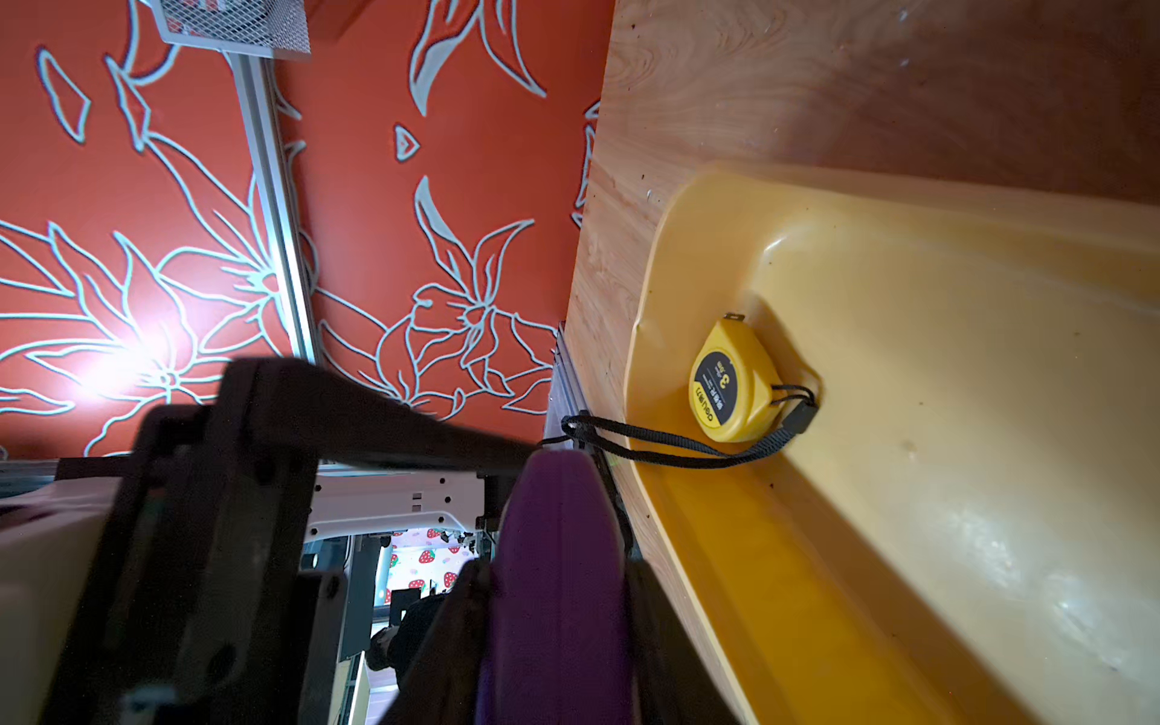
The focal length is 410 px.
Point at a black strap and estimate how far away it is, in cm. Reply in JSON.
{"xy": [795, 421], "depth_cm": 19.7}
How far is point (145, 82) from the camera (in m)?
0.470
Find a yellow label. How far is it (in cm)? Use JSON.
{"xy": [702, 406], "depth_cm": 23.9}
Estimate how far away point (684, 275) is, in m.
0.233
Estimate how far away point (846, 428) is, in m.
0.179
